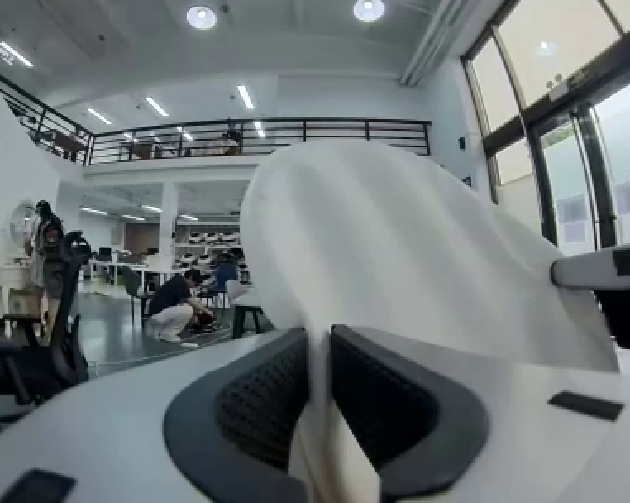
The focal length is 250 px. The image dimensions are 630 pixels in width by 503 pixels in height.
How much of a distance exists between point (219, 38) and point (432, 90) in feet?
14.137

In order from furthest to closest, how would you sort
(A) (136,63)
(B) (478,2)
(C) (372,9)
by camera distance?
(A) (136,63)
(C) (372,9)
(B) (478,2)

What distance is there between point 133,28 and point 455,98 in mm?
6095

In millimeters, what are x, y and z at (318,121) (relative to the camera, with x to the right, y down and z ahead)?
(57, -2336, 4079)

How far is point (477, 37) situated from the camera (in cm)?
266.8

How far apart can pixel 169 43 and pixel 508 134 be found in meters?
6.222

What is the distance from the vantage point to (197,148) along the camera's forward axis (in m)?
4.026

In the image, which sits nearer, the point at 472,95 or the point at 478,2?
the point at 478,2

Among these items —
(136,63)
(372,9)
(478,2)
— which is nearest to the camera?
(478,2)

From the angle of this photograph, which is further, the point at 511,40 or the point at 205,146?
the point at 205,146

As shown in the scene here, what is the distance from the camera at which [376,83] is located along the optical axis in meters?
4.239

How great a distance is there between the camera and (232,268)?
391.7 centimetres

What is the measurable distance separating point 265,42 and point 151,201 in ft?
13.829

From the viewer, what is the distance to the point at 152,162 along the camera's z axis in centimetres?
374.1

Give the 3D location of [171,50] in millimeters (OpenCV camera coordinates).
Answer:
(-2893, -3838, 3495)

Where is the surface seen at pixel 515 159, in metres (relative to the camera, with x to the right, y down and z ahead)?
(2.822, -1.191, 2.753)

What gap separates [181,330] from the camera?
8.924 feet

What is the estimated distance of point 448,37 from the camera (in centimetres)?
287.4

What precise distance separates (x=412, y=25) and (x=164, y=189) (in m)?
5.511

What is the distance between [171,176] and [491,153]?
5.285 meters

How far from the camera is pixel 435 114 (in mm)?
3944

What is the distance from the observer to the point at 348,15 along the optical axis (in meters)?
3.216

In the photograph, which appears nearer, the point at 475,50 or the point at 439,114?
the point at 475,50
